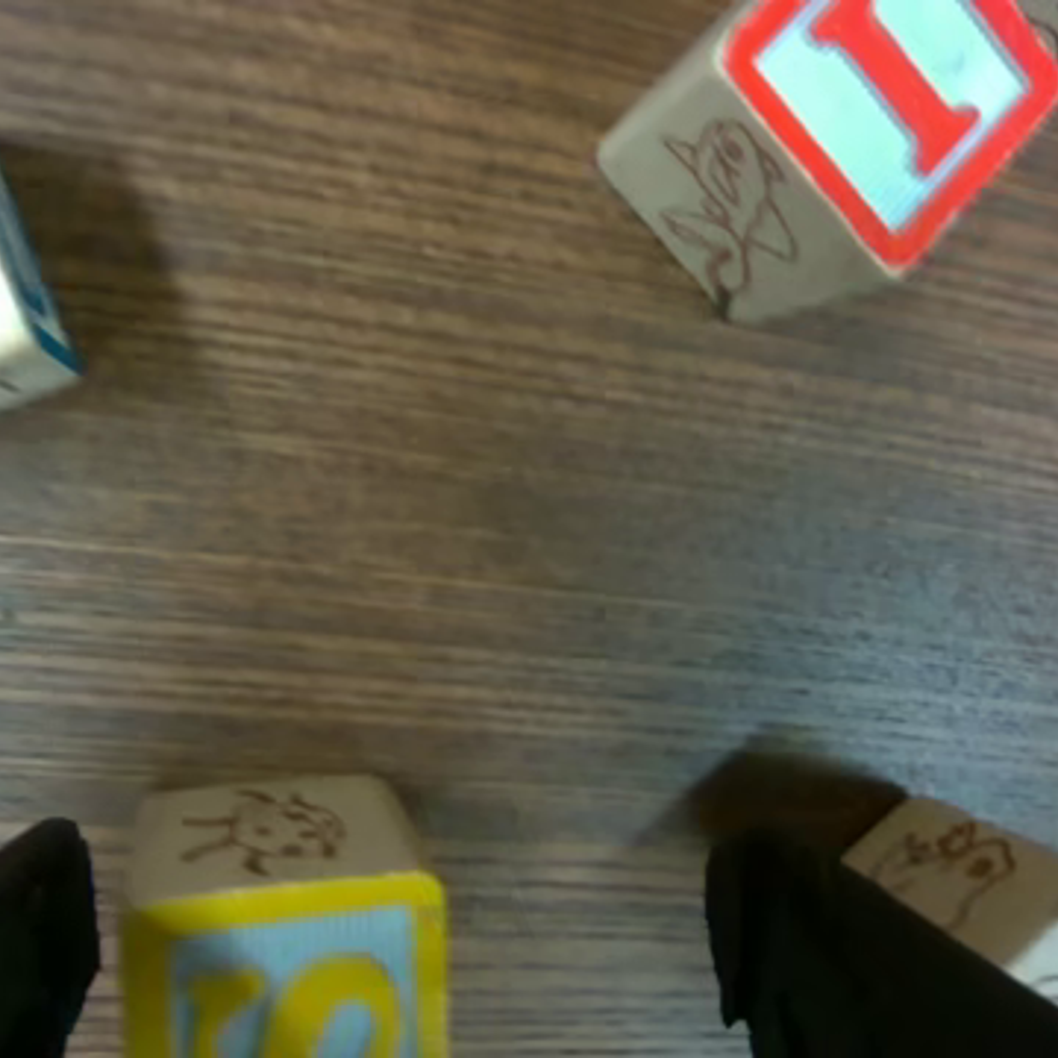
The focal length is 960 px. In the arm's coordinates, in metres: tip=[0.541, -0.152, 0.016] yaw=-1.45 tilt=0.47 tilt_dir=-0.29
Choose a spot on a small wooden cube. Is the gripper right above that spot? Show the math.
Small wooden cube: at (283, 900)
Spot straight below the gripper: (410, 869)
Gap right in the picture ~ -0.013 m
Gap up in the picture ~ 0.001 m
Picture right, in the arm's axes = (cos(yaw), sin(yaw)) = (cos(-1.45), sin(-1.45)) = (0.121, -0.993)
Picture up, in the arm's axes = (-sin(yaw), cos(yaw)) = (0.993, 0.121)
Move = gap right * picture right + gap up * picture up = -0.013 * (0.121, -0.993) + 0.001 * (0.993, 0.121) = (-0.001, 0.013) m
Goal = tip + move = (0.541, -0.152) + (-0.001, 0.013) = (0.540, -0.139) m
Length of the move = sqrt((-0.001)**2 + 0.013**2) = 0.013 m
Lined up (within 0.02 m)? 0.013 < 0.02, so yes
